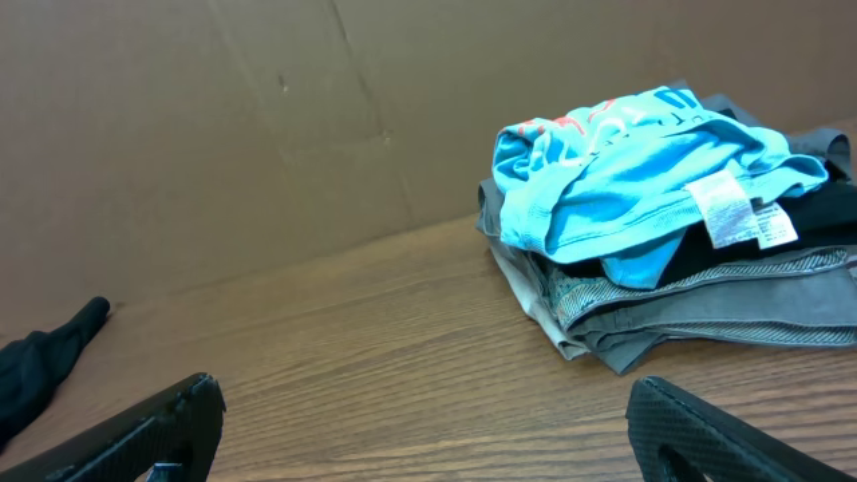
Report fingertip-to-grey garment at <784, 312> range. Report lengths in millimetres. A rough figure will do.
298
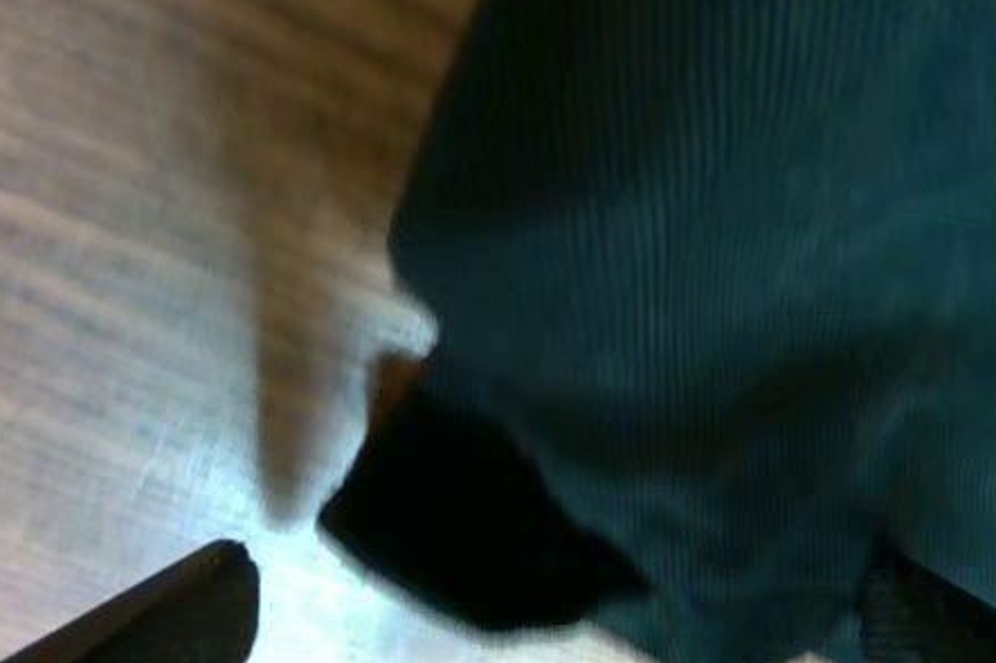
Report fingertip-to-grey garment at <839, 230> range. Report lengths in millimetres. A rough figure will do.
57
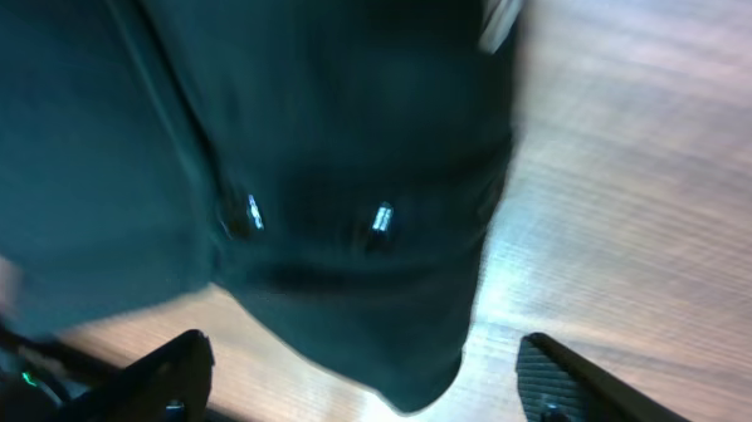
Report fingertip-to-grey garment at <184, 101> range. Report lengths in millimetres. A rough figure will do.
120
